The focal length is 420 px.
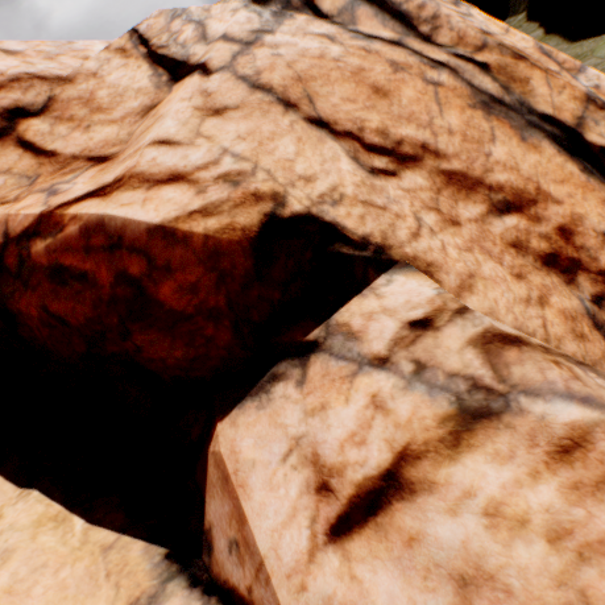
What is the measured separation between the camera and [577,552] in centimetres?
240

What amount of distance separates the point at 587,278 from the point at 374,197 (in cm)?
311

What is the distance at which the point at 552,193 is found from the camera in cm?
612

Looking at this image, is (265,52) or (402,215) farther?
(265,52)

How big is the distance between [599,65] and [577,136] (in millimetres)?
7881

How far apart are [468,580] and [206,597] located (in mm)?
2118

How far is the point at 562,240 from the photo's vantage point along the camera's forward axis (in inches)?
229

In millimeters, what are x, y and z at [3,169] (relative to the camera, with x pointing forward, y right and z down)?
(4990, -3727, -1656)

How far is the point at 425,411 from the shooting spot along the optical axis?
315cm

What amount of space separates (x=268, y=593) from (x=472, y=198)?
4.92m

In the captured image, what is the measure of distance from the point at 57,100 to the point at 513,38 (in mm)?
7920

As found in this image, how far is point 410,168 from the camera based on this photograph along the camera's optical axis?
17.9 feet

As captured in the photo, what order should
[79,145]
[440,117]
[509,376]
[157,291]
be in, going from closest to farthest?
1. [509,376]
2. [157,291]
3. [79,145]
4. [440,117]

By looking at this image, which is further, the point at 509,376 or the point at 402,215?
the point at 402,215

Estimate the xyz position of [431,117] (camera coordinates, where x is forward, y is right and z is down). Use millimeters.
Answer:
(5939, 1768, -2555)

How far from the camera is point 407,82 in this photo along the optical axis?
6082 millimetres

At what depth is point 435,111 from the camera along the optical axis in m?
6.02

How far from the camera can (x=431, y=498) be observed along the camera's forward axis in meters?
2.80

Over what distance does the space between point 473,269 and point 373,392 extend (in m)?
2.25

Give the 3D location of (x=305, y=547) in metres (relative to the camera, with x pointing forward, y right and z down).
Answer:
(2.88, 0.01, 1.66)

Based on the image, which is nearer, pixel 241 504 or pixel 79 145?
pixel 241 504

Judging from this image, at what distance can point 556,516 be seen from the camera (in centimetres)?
253

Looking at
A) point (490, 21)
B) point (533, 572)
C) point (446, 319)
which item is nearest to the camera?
point (533, 572)
